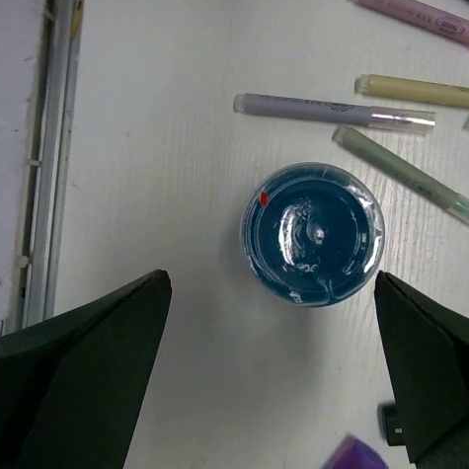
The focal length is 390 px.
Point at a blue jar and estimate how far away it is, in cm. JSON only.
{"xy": [312, 222], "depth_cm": 16.8}
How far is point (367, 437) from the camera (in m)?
0.240
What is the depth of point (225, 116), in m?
0.239
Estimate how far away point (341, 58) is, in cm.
23.6
